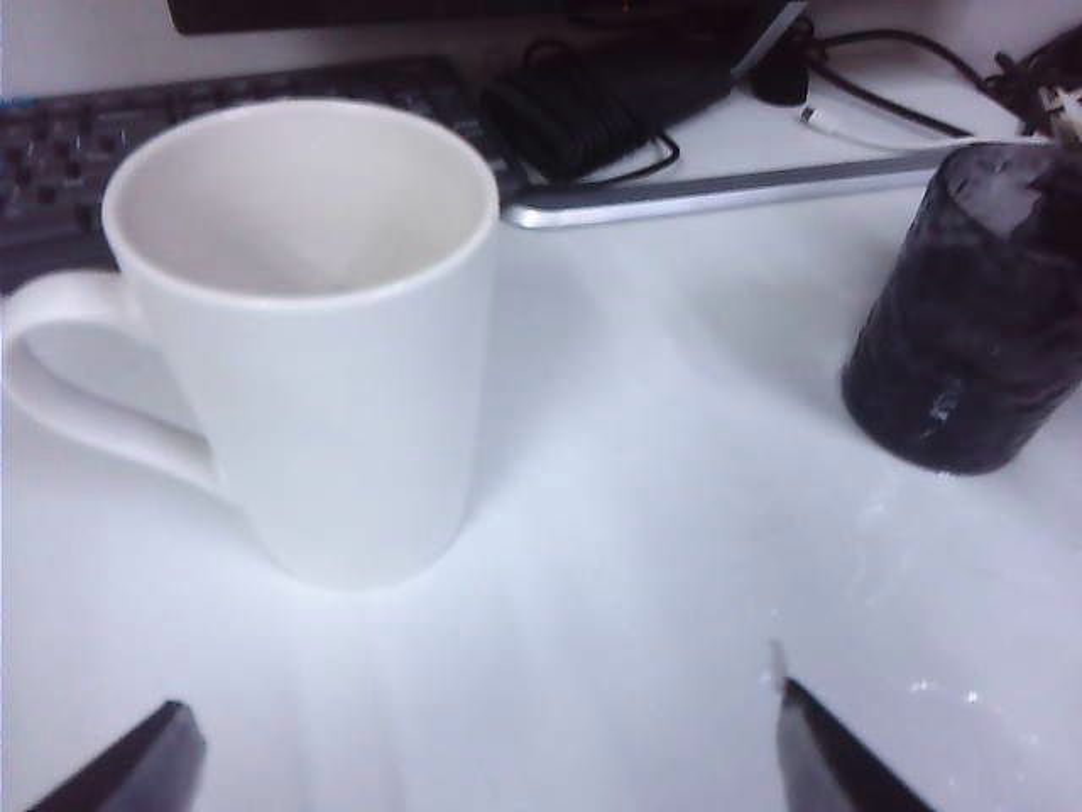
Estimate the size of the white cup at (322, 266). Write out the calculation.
Physical size ≈ 12.1 cm
Opposite edges: (193, 481), (413, 116)
Apparent size = √((413 − 193)² + (481 − 116)²) = 426 px
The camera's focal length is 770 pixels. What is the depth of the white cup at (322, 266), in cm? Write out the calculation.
Depth = focal length × physical size / apparent size = 770 × 12.1 / 426 = 21.9 cm
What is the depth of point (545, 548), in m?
0.26
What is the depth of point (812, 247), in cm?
38.3
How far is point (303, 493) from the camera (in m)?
0.20
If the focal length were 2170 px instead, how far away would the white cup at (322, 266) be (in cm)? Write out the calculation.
Depth = focal length × physical size / apparent size = 2170 × 12.1 / 426 = 61.6 cm
